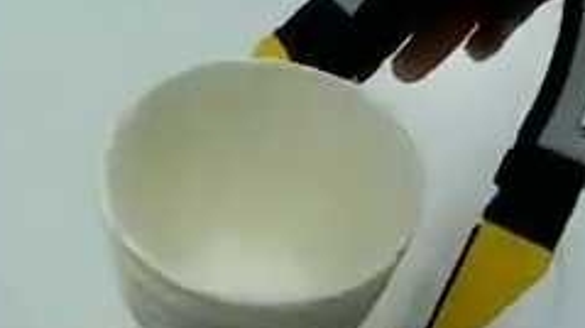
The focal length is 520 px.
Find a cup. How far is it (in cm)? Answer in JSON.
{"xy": [258, 194], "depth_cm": 12.1}
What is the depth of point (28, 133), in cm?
27.8
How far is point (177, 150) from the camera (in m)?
0.12
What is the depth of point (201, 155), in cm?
12.3
